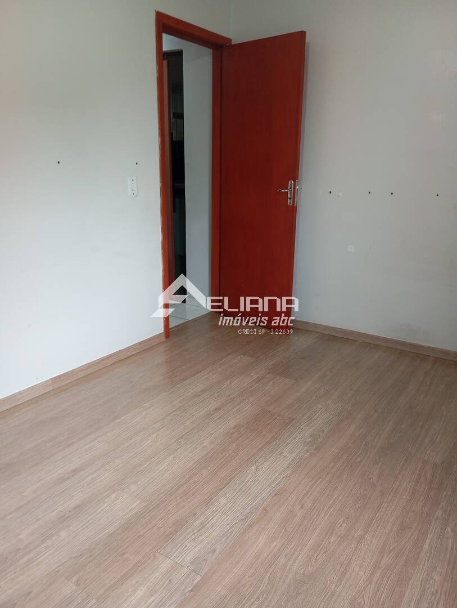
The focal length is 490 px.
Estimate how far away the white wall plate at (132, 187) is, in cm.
309.5
